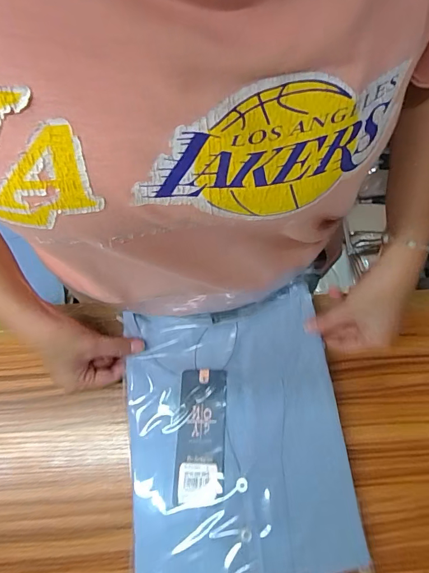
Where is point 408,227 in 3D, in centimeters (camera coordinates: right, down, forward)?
(16.9, -5.2, 33.2)

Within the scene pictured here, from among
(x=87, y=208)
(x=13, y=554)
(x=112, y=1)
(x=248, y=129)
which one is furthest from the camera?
(x=13, y=554)

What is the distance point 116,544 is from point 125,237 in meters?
0.320

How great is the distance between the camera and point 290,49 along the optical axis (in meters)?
0.150

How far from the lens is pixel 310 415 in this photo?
398 millimetres

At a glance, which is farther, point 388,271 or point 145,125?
point 388,271

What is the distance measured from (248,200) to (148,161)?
5.2 cm

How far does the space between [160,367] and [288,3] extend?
1.135 ft

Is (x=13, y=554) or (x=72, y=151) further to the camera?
(x=13, y=554)

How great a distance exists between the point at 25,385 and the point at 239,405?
229mm

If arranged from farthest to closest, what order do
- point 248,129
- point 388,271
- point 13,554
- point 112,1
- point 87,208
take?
point 13,554 → point 388,271 → point 87,208 → point 248,129 → point 112,1

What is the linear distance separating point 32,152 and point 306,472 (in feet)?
1.152

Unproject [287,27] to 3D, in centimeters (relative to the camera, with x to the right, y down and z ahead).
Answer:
(2.8, -10.0, 14.6)

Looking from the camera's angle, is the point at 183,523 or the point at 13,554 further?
the point at 13,554

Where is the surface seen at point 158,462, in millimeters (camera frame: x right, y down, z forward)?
(-51, 163, 388)

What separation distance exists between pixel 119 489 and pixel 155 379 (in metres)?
0.110

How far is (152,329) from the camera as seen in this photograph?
1.426 ft

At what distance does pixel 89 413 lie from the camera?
1.428 ft

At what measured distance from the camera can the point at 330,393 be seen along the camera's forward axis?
0.403 meters

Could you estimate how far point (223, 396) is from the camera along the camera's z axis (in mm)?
406

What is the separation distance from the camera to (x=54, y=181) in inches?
7.39

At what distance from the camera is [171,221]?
220mm

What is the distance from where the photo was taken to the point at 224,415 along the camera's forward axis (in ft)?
1.308
